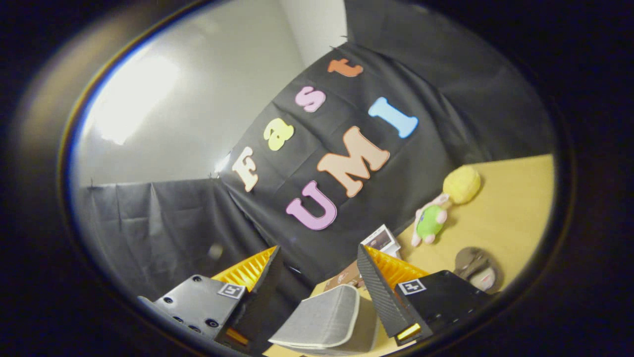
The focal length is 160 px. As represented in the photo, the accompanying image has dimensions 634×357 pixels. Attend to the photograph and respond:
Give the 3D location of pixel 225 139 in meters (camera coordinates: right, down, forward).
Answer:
(-0.909, -0.504, 1.310)

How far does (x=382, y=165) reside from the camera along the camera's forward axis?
88.2 cm

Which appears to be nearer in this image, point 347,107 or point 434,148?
point 434,148

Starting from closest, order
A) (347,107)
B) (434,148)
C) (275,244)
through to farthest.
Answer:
(434,148)
(347,107)
(275,244)

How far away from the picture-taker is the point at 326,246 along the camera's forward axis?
1003 millimetres

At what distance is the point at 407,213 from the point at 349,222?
1.164ft

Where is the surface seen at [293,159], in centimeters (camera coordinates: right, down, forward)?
(-17.4, -18.9, 104.7)

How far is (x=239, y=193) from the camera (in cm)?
117.9

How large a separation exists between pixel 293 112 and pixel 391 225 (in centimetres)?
108.0

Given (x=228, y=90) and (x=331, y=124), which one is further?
(x=228, y=90)

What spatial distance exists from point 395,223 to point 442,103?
3.165ft

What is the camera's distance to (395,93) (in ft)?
2.656

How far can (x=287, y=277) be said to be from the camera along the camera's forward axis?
0.936 metres

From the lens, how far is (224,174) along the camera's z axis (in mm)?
1259

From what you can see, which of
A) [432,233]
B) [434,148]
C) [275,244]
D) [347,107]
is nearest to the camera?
[432,233]

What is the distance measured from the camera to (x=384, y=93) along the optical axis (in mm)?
835

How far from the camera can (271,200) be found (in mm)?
1119

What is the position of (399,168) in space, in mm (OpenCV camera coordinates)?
(453, -109, 845)

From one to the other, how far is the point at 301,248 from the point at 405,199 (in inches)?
30.46

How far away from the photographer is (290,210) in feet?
3.504

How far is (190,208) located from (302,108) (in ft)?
3.709

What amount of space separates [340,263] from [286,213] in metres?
0.541

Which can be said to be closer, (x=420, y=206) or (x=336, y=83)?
(x=420, y=206)
